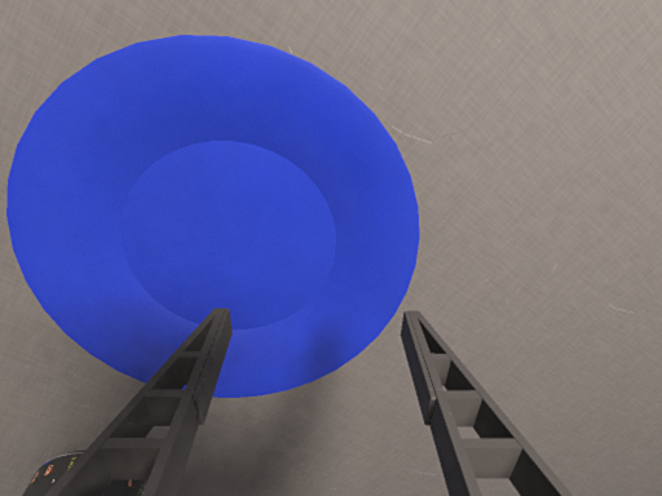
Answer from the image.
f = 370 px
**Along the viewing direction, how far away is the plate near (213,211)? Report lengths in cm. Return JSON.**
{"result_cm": 17.3}

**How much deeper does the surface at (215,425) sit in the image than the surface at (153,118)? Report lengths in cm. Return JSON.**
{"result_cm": 9.4}

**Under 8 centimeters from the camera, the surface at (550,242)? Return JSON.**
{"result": false}

